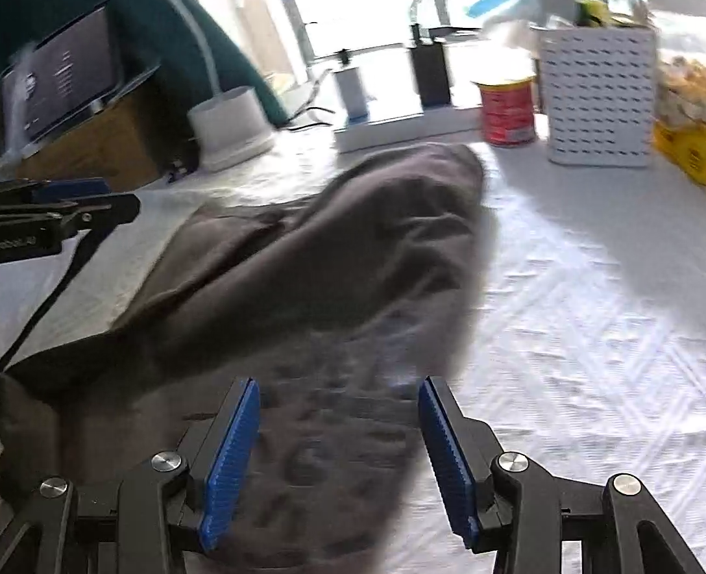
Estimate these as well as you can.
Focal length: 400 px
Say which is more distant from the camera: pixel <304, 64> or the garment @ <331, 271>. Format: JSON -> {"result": "pixel <304, 64>"}
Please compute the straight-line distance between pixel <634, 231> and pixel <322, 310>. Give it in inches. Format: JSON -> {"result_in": 8.0}
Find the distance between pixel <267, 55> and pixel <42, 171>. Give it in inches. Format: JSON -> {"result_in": 64.8}
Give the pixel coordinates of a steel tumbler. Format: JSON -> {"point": null}
